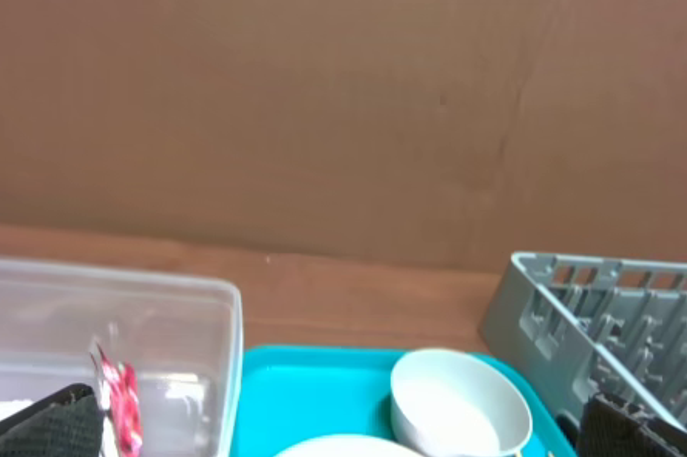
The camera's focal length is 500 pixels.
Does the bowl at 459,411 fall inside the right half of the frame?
Yes
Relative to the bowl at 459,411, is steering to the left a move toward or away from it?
Away from
